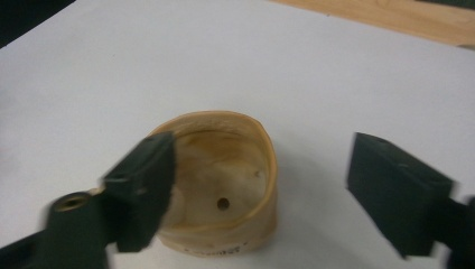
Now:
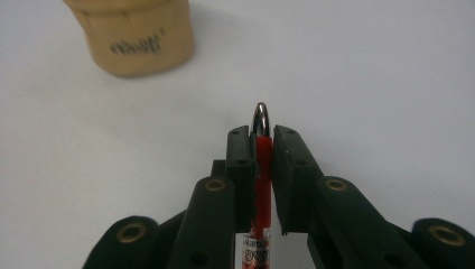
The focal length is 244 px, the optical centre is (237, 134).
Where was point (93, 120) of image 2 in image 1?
out of view
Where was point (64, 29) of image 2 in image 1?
hidden
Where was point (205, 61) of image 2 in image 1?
[288, 239]
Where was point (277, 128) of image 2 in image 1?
moved
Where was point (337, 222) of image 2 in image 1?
on the gripper
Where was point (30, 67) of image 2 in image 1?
hidden
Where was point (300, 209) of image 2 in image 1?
on the gripper
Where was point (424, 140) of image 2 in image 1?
out of view
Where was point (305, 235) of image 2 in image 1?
out of view
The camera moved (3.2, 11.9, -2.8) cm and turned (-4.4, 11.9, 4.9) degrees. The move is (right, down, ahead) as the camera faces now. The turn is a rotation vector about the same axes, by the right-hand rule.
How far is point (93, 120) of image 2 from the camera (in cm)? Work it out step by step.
Same point in image 1: out of view, so can't triangulate
Estimated depth ≈ 18.0 cm
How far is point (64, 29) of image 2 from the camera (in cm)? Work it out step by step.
Same point in image 1: hidden, so can't triangulate
Estimated depth ≈ 22.6 cm
